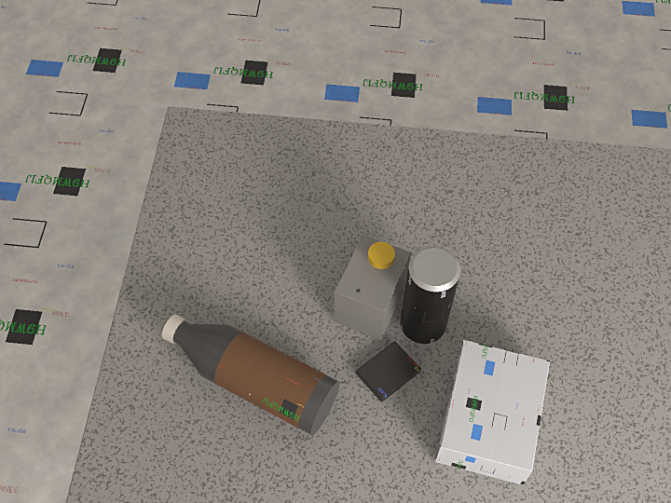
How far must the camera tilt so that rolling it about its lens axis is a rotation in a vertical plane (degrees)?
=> 59 degrees
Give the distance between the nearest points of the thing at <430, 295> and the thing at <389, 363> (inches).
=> 0.6 inches
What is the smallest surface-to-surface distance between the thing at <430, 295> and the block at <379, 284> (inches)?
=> 0.4 inches
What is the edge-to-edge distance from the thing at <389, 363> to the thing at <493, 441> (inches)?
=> 1.5 inches
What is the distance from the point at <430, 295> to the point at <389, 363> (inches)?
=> 4.7 inches
